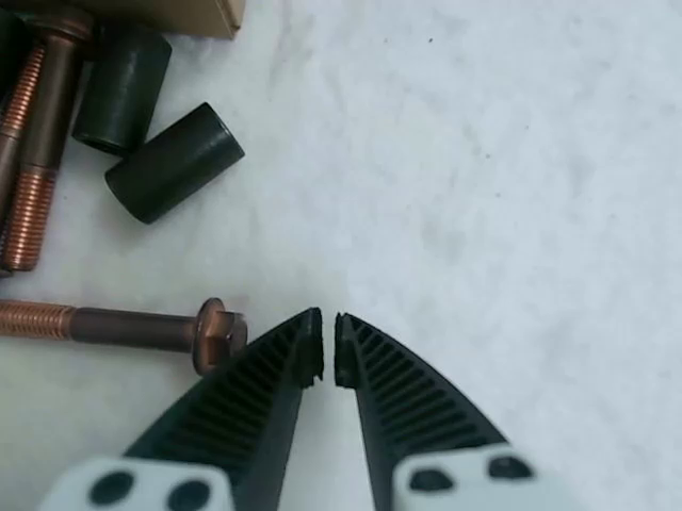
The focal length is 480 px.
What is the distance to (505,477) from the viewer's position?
75 mm

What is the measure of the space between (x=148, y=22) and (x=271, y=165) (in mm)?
55

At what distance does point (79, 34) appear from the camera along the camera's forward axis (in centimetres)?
13.6

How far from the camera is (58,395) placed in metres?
0.136

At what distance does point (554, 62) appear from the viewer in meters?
0.147

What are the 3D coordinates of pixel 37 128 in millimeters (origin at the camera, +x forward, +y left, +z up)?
(135, 89, 36)

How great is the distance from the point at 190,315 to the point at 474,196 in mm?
90

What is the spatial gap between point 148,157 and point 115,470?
85 millimetres

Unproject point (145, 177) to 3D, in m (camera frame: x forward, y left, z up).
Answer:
(0.130, 0.057, 0.021)

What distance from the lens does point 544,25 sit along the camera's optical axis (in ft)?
0.486

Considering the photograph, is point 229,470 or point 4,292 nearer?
point 229,470

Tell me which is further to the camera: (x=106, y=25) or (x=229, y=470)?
(x=106, y=25)

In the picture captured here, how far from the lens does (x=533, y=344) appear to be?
5.46 inches

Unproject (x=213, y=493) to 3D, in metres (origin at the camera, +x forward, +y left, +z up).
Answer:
(0.070, 0.021, -0.035)

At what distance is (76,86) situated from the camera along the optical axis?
0.141 m

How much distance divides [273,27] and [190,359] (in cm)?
10.3

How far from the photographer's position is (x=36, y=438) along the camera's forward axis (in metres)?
0.135

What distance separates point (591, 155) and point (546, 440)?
0.084 meters

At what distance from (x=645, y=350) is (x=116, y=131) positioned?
0.162m

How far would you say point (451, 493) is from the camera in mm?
70

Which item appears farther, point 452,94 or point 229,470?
point 452,94
